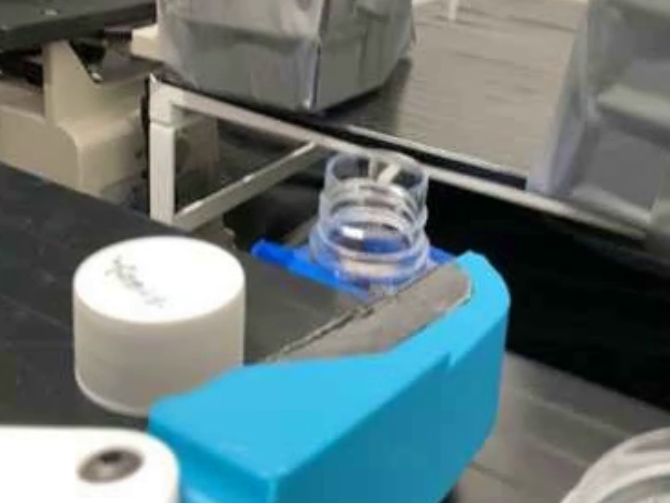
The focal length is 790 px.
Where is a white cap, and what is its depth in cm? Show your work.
Pixel: (158, 299)
Endpoints: (74, 325), (242, 325)
Size in pixels = 242 - 74 = 168 px
Actual size ≈ 3.7 cm
Depth = focal length × actual size / size in pixels = 790 × 3.7 / 168 = 17.4 cm
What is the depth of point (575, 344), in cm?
49.5
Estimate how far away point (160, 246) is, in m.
0.201
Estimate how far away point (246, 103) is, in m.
0.391
